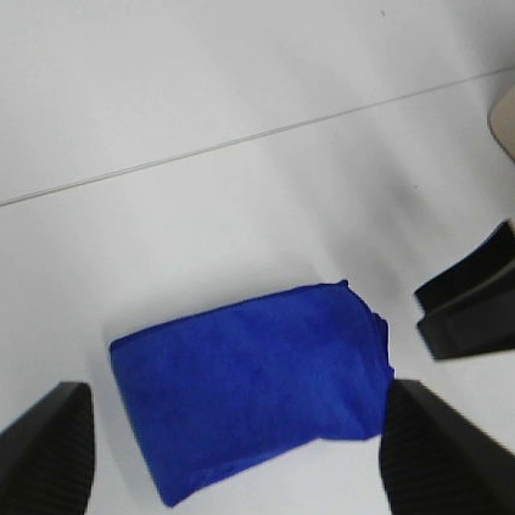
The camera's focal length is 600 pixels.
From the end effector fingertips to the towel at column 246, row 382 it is 10.1 inches.
